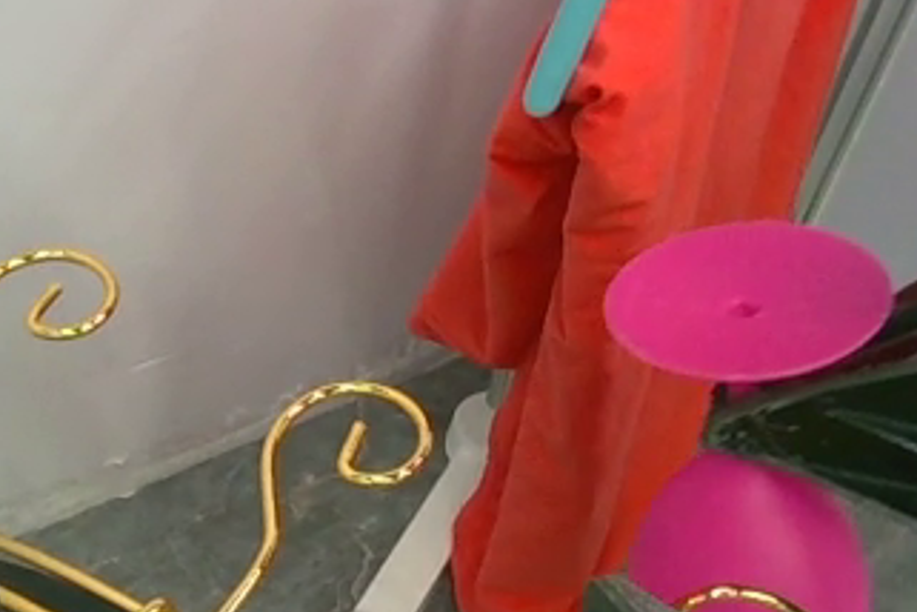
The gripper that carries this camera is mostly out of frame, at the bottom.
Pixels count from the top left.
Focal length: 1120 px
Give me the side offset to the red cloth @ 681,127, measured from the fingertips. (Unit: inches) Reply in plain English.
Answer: I need to move sideways to line up with the red cloth @ 681,127, and the move is 5.0 in to the right.
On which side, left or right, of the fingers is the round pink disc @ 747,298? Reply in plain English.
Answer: Measured against the claw, the round pink disc @ 747,298 lies right.
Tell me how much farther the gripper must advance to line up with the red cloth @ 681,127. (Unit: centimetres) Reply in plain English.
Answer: Only counting the approach direction, the red cloth @ 681,127 is forward of the fingertip plane by 22.9 cm.
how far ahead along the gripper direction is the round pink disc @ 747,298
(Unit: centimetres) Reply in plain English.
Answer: For the fingertips to be even with the round pink disc @ 747,298, the arm must advance 15.0 cm.
